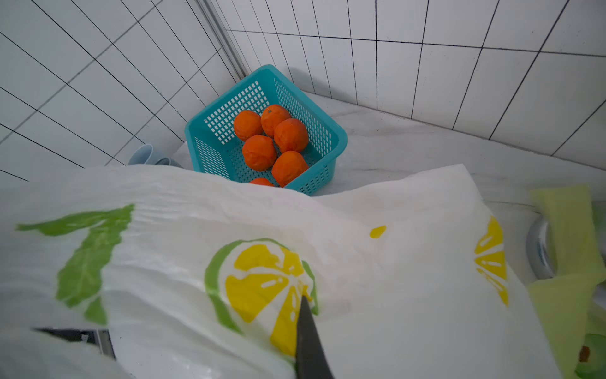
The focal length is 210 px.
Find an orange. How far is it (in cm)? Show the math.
Pixel: (289, 167)
Opposite edges: (274, 177), (302, 156)
Size in the image = sqrt((302 - 274)^2 + (177 - 156)^2) = 35 px
Actual size ≈ 6.7 cm
Distance = focal length * actual size / size in the image = 210 * 6.7 / 35 = 40.2 cm
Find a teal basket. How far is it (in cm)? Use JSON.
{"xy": [266, 88], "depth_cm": 54.1}
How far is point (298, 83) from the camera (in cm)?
61.0
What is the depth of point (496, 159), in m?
0.335
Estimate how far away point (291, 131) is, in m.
0.439
